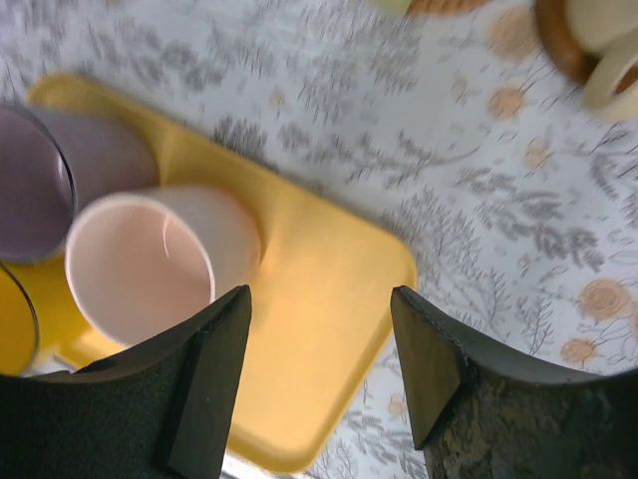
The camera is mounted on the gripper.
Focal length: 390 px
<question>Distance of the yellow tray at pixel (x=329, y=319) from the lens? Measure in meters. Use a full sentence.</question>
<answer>From the lens, the yellow tray at pixel (x=329, y=319) is about 0.29 m away.</answer>
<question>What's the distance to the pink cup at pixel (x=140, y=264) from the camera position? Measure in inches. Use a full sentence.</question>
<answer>The depth of the pink cup at pixel (x=140, y=264) is 10 in.</answer>
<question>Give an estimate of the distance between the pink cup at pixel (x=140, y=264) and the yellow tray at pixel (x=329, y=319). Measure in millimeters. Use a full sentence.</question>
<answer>distance from the pink cup at pixel (x=140, y=264) to the yellow tray at pixel (x=329, y=319) is roughly 136 mm</answer>
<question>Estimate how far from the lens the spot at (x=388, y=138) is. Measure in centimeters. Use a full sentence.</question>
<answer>The spot at (x=388, y=138) lies at roughly 25 cm from the camera.</answer>
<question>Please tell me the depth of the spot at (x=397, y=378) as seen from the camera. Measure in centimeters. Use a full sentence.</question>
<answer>The spot at (x=397, y=378) lies at roughly 29 cm from the camera.</answer>
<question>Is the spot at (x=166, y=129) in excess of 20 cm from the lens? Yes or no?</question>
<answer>yes</answer>
